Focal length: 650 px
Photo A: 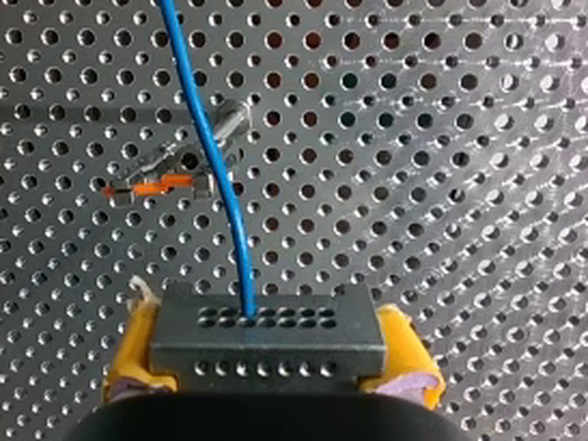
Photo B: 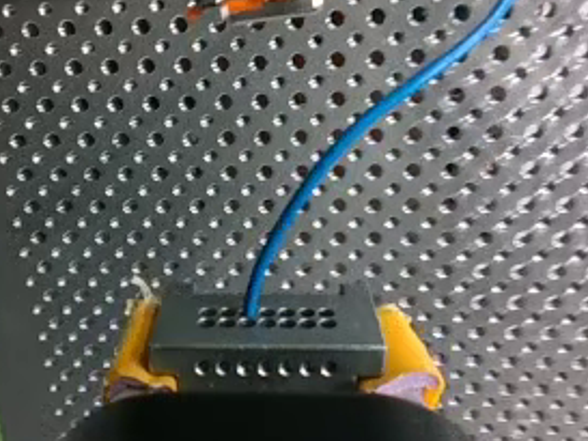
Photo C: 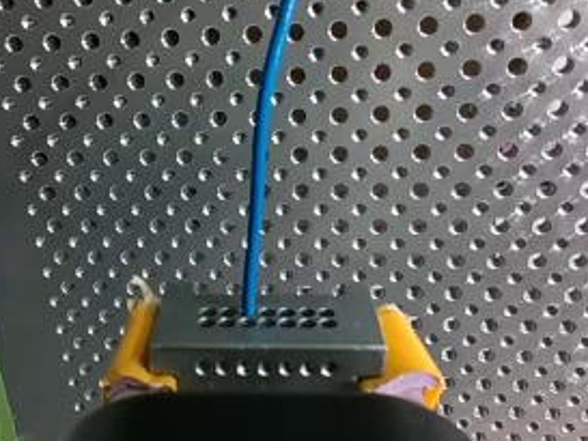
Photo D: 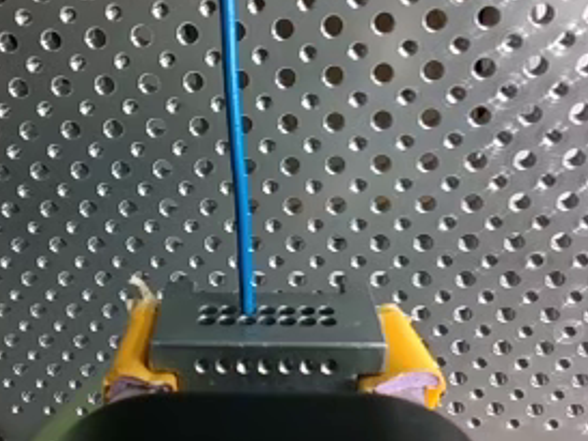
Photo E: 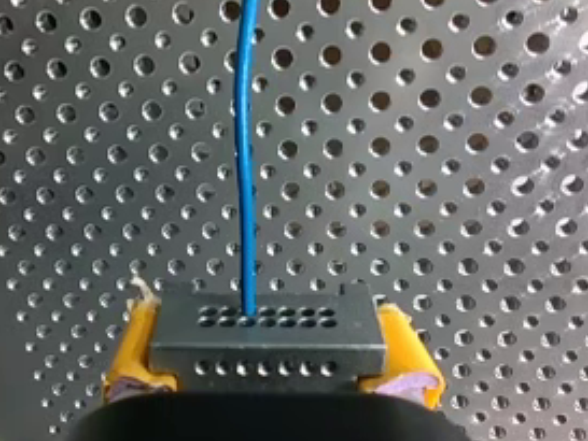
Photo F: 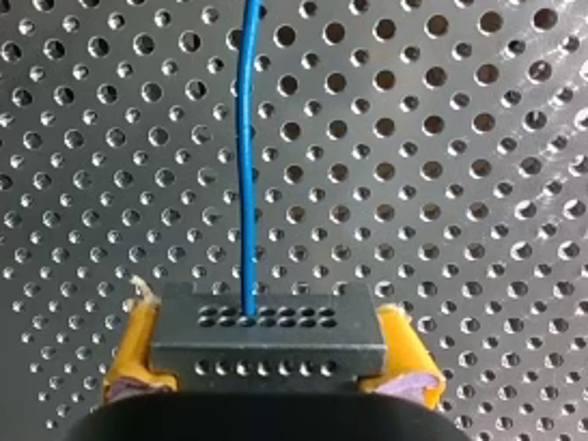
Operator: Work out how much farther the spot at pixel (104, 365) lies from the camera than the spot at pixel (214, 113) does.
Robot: The camera's distance to the spot at pixel (104, 365) is greater than its distance to the spot at pixel (214, 113) by 2.5 inches.
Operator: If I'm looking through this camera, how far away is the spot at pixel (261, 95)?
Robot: Seen from the camera, the spot at pixel (261, 95) lies at a depth of 10.9 inches.
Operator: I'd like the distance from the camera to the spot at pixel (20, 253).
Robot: Measured from the camera, the spot at pixel (20, 253) is 12.7 inches away.
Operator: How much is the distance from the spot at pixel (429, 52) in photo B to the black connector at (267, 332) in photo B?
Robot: The spot at pixel (429, 52) in photo B and the black connector at (267, 332) in photo B are 9.6 inches apart.
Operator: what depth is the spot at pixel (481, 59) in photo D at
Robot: The distance between the lens and the spot at pixel (481, 59) in photo D is 10.7 inches.
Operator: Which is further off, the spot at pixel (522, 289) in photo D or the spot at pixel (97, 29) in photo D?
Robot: Looking at the spot at pixel (522, 289) in photo D and the spot at pixel (97, 29) in photo D, the one further back is the spot at pixel (522, 289) in photo D.
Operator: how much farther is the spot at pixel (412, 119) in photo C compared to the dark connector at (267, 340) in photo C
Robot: Relative to the dark connector at (267, 340) in photo C, the spot at pixel (412, 119) in photo C is further back by 7.9 inches.
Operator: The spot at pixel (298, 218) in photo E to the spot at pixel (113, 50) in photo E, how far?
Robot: A string stretched from the spot at pixel (298, 218) in photo E to the spot at pixel (113, 50) in photo E would measure 4.3 inches.
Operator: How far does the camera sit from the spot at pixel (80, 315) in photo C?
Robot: The spot at pixel (80, 315) in photo C appears at a camera distance of 15.1 inches.
